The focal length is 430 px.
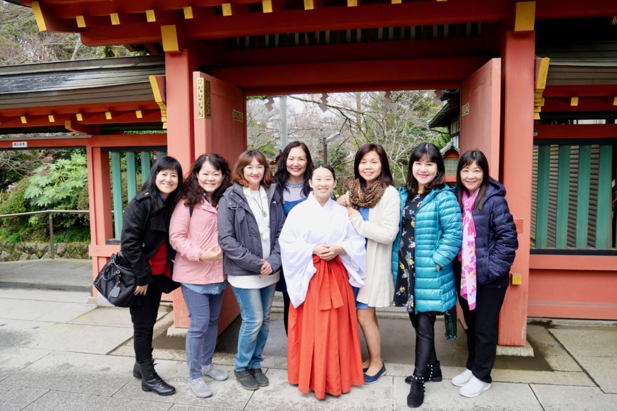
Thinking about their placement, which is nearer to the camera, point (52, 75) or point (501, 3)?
point (501, 3)

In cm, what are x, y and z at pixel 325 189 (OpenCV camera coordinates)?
(11, -11, 293)

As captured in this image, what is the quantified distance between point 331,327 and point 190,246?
113 centimetres

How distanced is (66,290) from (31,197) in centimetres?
597

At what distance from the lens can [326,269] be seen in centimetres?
299

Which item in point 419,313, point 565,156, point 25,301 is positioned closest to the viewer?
point 419,313

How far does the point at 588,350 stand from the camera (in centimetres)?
379

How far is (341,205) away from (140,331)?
5.68 ft

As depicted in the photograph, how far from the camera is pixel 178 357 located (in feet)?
12.3

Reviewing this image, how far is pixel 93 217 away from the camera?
17.6ft

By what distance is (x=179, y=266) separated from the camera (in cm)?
314

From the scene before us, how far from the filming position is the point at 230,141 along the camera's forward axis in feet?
14.2

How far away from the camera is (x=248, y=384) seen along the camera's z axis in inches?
126

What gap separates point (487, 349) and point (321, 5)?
2.94 meters

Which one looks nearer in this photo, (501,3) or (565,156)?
(501,3)

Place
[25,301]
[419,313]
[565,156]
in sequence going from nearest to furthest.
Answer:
[419,313]
[565,156]
[25,301]

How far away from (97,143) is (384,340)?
4019 mm

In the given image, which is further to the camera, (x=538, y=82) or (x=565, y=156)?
(x=565, y=156)

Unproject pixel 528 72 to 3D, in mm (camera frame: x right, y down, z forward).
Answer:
(1824, -1109, 3586)

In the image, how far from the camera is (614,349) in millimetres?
3785

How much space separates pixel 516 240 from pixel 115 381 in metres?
3.14

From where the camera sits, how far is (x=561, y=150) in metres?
4.38

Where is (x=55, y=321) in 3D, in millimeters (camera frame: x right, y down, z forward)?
(-2770, 1271, 4730)
